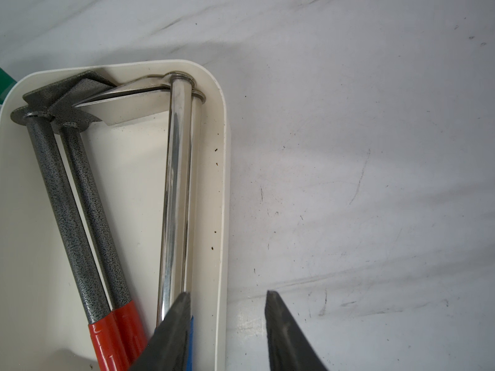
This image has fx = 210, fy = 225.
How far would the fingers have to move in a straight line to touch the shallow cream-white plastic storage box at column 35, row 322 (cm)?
Looks like 31.7 cm.
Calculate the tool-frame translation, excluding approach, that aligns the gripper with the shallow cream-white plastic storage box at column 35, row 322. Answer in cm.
Go 24.6 cm to the left and 17.4 cm down.
